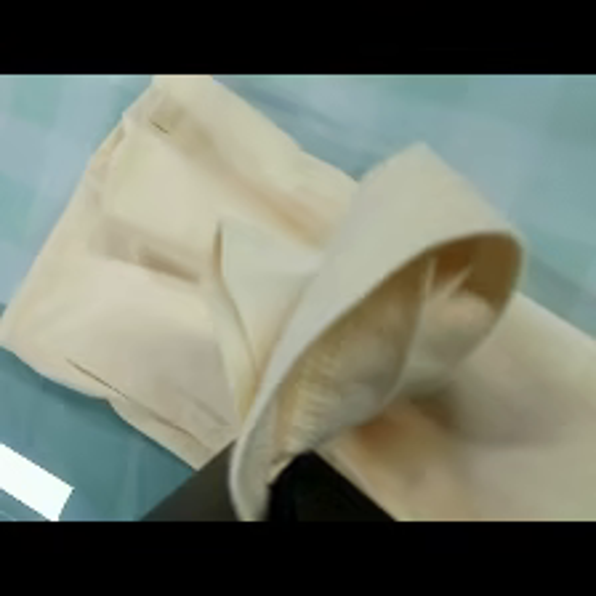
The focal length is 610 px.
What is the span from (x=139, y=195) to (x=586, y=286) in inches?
8.95

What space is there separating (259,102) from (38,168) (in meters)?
0.155

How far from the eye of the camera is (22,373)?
38.0 cm

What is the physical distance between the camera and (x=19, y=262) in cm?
39.5

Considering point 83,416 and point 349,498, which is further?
point 83,416

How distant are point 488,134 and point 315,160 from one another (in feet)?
0.273

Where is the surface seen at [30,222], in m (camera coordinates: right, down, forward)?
(-0.147, -0.071, 0.394)

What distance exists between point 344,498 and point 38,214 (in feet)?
1.047

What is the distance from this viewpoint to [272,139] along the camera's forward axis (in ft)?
1.054

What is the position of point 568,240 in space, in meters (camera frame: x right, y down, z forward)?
(0.138, -0.041, 0.273)

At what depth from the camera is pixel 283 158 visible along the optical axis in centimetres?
31.6

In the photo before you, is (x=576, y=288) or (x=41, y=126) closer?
(x=576, y=288)

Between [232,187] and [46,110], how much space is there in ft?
0.501

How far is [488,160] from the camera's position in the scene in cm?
28.6

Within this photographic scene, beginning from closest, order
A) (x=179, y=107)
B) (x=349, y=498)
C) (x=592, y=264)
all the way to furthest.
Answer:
(x=349, y=498), (x=592, y=264), (x=179, y=107)

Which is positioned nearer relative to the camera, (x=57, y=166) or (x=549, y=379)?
(x=549, y=379)

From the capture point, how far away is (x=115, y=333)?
1.112 feet

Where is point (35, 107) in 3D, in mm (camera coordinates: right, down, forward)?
(-143, -144, 392)

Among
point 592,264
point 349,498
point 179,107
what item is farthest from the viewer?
point 179,107

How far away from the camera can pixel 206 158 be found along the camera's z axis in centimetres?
32.8

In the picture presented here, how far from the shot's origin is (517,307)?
0.277 m

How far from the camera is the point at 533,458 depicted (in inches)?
10.85

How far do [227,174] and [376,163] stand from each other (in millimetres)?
78
